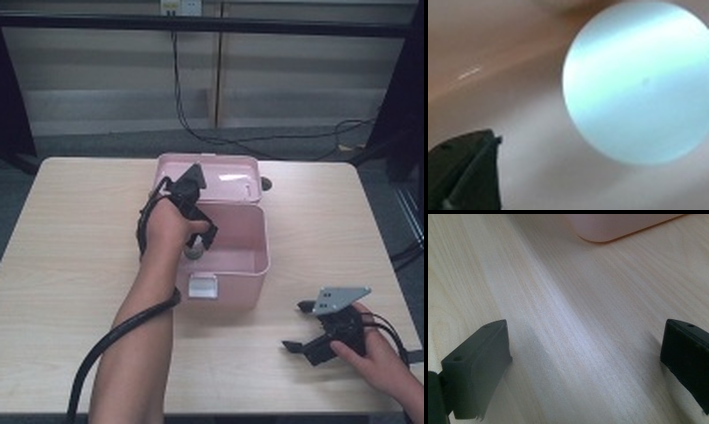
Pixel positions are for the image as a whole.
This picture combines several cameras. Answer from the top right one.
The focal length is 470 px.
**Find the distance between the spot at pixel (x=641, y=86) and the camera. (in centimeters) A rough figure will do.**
11 centimeters

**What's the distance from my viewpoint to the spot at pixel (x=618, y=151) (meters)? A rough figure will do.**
0.11 meters

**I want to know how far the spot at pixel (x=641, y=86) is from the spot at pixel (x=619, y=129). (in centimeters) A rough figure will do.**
1 centimeter

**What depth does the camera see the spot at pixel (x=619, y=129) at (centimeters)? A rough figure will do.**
11 centimeters

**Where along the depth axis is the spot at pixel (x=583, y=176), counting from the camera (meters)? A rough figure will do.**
0.17 meters

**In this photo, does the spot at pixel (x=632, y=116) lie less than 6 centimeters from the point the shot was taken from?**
no

